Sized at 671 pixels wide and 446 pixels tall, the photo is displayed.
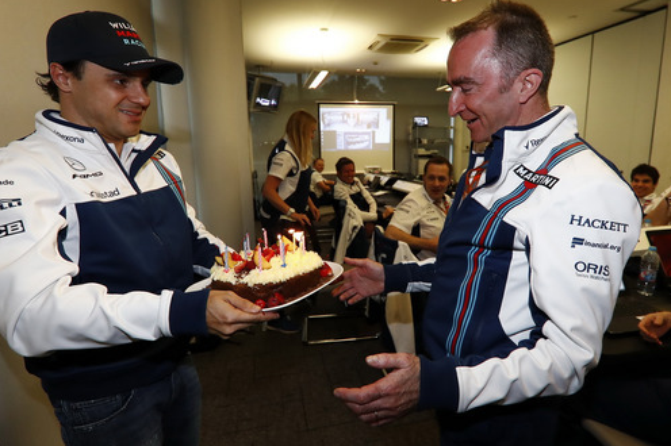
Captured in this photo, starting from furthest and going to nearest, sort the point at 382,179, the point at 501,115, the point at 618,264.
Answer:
the point at 382,179
the point at 501,115
the point at 618,264

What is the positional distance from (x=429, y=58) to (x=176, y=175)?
27.9 ft

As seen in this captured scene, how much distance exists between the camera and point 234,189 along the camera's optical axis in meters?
4.17

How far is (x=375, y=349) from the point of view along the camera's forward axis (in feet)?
11.5

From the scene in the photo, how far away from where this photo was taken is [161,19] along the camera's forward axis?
374cm

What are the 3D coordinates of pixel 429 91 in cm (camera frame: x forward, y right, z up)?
(1164, 289, 399)

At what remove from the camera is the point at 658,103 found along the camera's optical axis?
18.6 ft

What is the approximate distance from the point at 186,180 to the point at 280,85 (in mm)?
6431

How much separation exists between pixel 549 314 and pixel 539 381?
16 cm

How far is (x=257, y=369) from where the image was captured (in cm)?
325

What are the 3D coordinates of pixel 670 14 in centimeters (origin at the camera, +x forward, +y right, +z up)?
(536, 486, 303)

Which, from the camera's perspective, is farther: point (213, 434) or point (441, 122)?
point (441, 122)

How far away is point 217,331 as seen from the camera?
3.30ft

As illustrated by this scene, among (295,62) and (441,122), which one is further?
(441,122)

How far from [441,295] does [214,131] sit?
341 centimetres

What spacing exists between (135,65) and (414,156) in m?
11.1

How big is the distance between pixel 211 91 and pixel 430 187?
7.75 ft

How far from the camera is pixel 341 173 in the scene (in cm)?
511

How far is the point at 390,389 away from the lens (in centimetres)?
91

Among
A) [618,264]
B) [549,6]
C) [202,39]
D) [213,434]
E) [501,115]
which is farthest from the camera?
[549,6]

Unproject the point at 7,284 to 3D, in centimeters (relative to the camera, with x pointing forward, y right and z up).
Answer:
(87, -68, -13)

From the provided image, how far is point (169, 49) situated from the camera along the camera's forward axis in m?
3.79

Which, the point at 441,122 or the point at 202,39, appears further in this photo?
the point at 441,122
